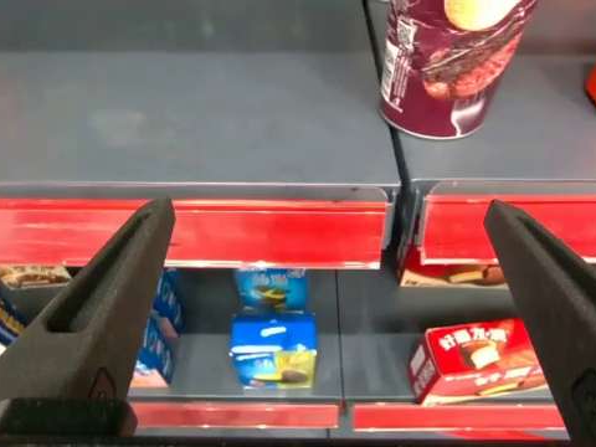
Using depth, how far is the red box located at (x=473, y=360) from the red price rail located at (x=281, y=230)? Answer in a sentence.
In the real scene, the red box located at (x=473, y=360) and the red price rail located at (x=281, y=230) are separated by 35.9 cm, point to point.
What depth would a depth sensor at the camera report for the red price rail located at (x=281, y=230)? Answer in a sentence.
The camera depth at the red price rail located at (x=281, y=230) is 23.0 cm.
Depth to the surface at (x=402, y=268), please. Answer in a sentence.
The distance between the lens and the surface at (x=402, y=268) is 63.7 cm.
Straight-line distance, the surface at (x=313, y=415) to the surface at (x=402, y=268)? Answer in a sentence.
The surface at (x=402, y=268) lies at a distance from the surface at (x=313, y=415) of about 25.3 cm.
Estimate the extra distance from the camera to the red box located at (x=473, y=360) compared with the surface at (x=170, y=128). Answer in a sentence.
The camera's distance to the red box located at (x=473, y=360) is greater than its distance to the surface at (x=170, y=128) by 21.4 cm.
